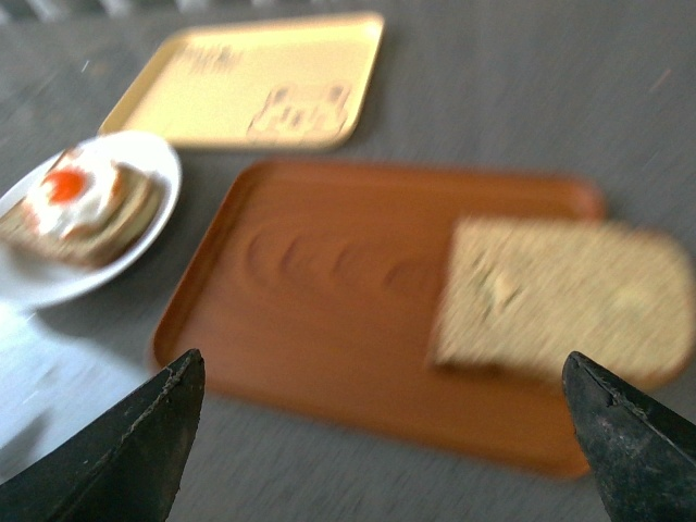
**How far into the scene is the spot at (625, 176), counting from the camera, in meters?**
0.337 m, roughly.

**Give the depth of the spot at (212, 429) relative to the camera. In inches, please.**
The spot at (212, 429) sits about 11.3 in away.

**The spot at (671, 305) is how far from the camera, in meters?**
About 0.253 m from the camera.

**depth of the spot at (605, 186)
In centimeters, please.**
Looks like 33.6 cm.

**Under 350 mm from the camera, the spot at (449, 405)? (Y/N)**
Y

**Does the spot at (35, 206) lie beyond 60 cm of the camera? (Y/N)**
N

